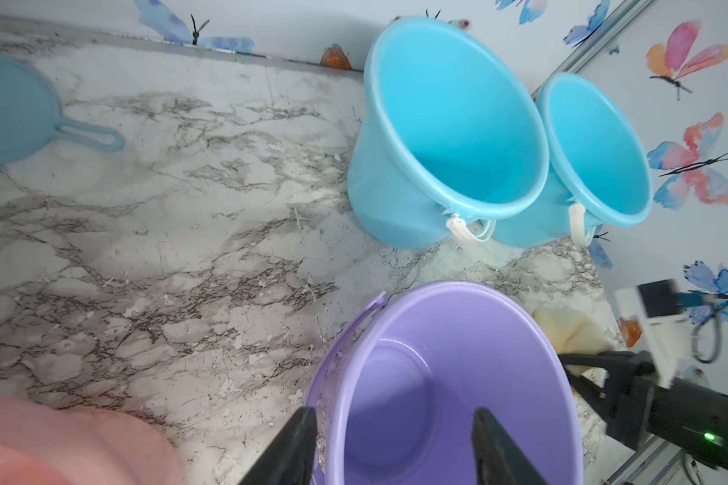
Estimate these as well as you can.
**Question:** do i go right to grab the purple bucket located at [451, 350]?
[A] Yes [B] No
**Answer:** A

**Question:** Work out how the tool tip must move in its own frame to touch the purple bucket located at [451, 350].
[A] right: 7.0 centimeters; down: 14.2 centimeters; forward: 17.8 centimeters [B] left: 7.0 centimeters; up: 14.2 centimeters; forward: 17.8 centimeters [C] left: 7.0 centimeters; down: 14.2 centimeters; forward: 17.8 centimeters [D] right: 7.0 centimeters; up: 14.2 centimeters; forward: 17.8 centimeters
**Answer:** A

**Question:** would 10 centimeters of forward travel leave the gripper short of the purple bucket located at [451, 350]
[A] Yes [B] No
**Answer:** A

